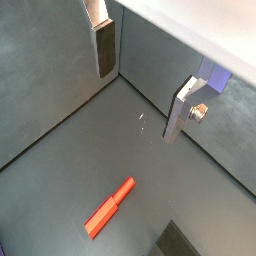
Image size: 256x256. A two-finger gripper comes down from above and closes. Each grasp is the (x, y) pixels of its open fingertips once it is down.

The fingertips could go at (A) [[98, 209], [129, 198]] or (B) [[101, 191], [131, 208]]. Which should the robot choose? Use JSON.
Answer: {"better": "B", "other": "finger_hits_object"}

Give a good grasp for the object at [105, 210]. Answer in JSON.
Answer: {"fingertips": [[104, 194], [120, 219]]}

